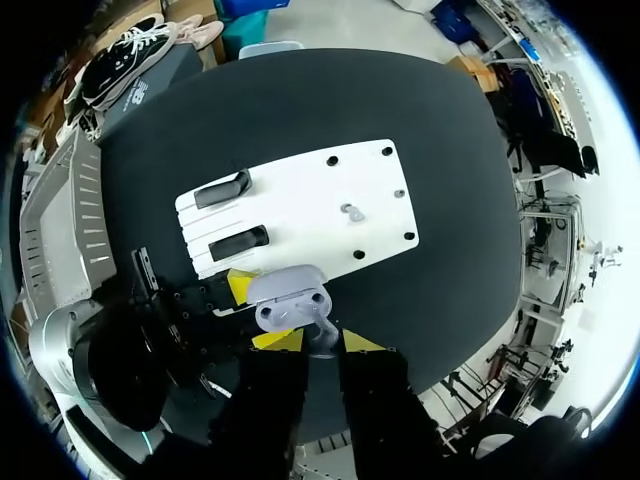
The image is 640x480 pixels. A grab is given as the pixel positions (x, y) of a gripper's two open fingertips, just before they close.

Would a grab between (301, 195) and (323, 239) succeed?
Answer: No

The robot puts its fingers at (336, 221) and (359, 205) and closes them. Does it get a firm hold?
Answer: Yes

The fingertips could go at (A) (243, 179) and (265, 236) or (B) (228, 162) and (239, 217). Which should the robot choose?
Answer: B

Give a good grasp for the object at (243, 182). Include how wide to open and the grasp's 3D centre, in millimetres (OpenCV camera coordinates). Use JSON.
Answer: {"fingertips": [[221, 175], [231, 210]], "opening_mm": 44, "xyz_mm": [-111, -67, 214]}

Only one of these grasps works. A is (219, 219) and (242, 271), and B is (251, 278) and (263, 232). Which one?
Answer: A

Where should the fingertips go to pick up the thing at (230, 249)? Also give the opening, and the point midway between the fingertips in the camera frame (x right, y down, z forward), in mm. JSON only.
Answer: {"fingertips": [[235, 223], [247, 259]], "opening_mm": 43, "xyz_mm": [-94, -10, 226]}

